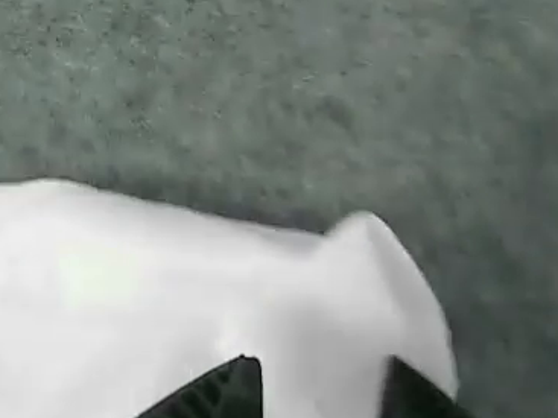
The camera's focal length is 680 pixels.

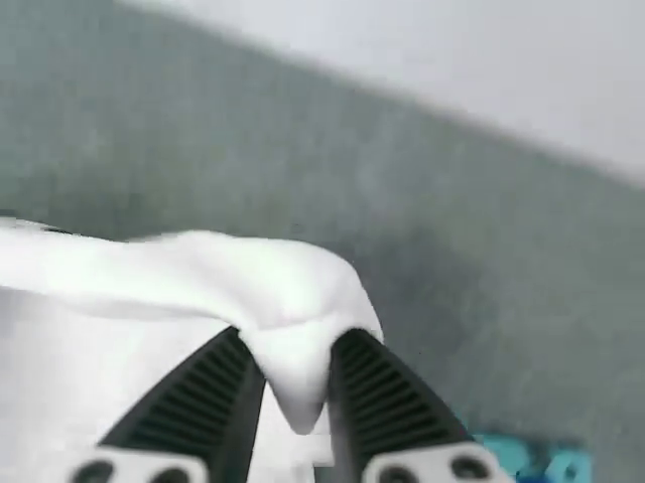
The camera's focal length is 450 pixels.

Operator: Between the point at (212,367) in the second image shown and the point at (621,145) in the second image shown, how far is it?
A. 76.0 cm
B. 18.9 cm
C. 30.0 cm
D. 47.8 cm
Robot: D
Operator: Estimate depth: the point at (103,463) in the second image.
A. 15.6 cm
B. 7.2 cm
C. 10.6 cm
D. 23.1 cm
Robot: B
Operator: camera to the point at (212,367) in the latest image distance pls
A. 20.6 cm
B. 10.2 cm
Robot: B
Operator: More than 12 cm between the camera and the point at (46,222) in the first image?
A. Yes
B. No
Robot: A
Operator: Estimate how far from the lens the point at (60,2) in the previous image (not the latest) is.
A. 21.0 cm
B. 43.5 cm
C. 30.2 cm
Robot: A
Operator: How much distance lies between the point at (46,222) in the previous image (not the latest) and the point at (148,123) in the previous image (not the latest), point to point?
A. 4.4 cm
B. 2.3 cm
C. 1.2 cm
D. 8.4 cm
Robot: A
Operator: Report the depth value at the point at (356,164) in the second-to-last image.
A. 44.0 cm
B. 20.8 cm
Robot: B
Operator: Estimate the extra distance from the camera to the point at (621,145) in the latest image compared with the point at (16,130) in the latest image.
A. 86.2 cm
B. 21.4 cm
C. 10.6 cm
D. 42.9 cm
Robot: C
